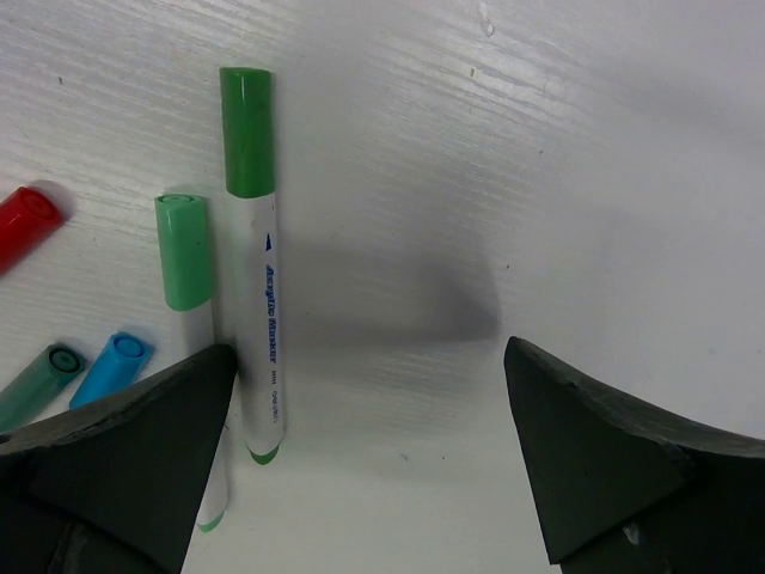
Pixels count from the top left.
Query: How far apart sideways are the gripper tips and the green pen cap located at (x=60, y=364), and in what direction?
A. left 3.6 inches B. right 3.6 inches
Result: A.
Query: What's the depth to the green pen cap located at (x=60, y=364)?
A. 11.5 inches B. 5.5 inches
Result: B.
